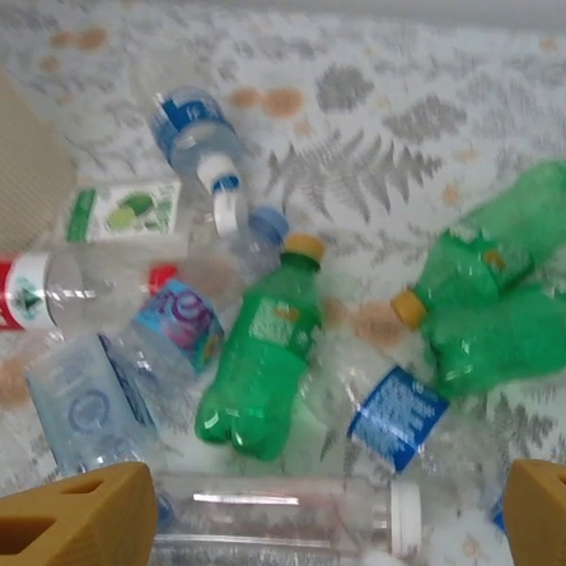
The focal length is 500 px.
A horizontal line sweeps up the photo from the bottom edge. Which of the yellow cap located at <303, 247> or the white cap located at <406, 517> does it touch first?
The white cap
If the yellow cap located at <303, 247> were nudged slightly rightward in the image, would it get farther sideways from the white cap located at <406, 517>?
No
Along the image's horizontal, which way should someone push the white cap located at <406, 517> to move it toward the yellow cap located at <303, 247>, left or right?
Left
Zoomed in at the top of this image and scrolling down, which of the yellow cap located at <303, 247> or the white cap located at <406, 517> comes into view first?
The yellow cap
